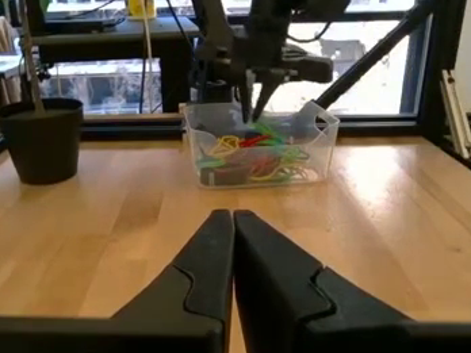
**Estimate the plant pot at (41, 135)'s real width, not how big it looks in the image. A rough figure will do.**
97 millimetres

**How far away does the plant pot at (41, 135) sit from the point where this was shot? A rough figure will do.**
572 millimetres

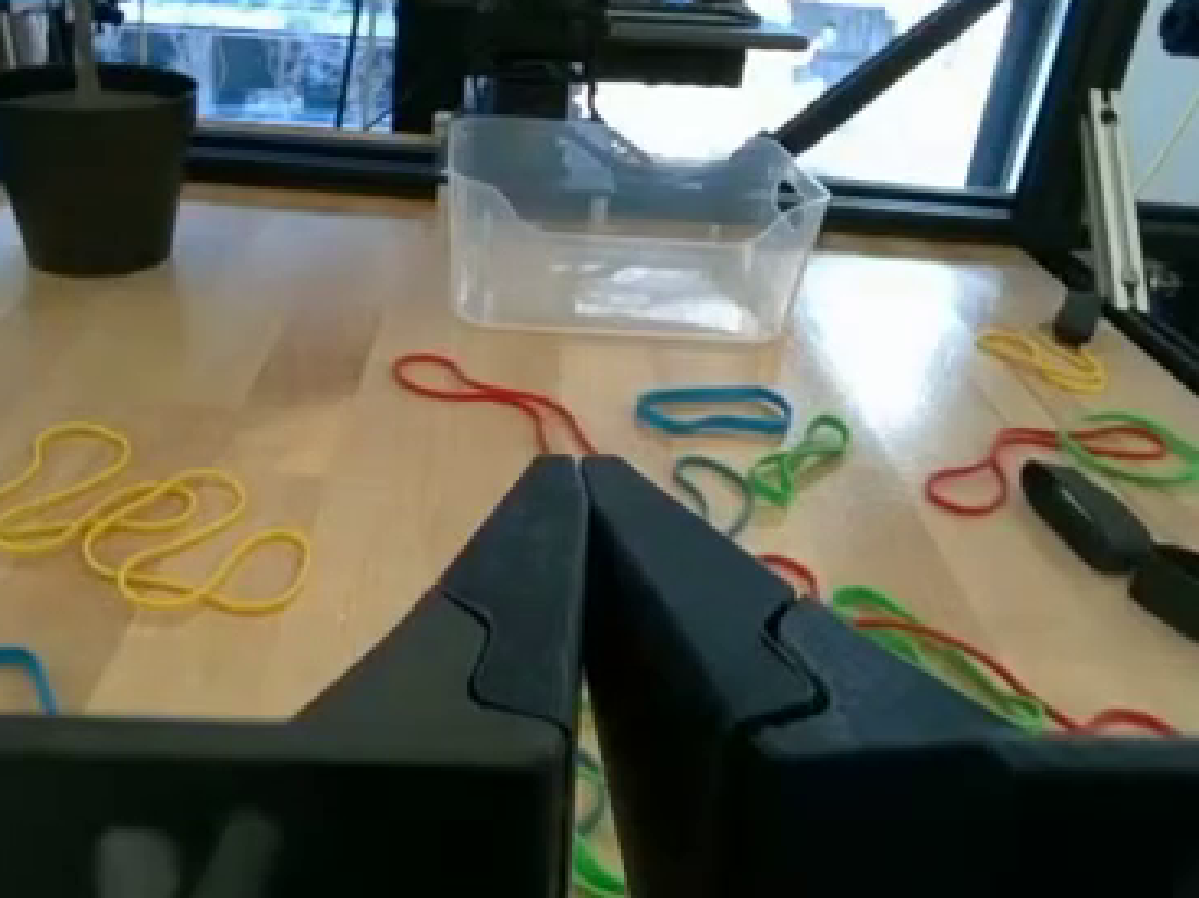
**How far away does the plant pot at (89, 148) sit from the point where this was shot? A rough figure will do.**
548 millimetres

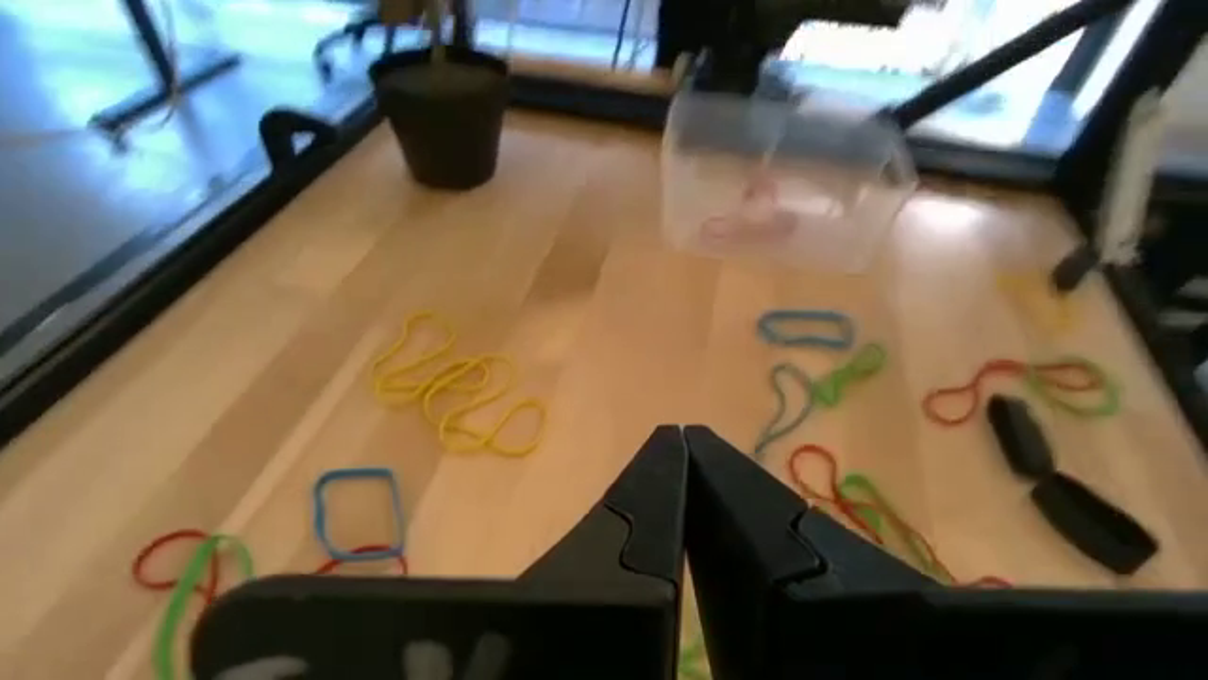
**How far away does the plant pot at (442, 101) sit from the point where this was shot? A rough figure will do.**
493 millimetres

